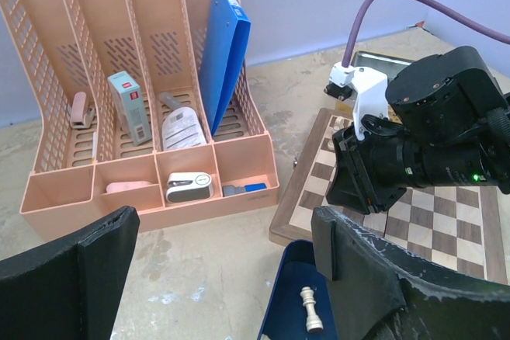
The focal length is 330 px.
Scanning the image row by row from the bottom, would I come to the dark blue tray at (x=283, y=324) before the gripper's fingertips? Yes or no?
Yes.
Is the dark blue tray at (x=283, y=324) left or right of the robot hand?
right
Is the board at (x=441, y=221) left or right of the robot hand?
right
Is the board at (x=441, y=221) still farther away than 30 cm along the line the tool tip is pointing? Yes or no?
No.
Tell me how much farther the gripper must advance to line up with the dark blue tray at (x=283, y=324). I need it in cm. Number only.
3.4
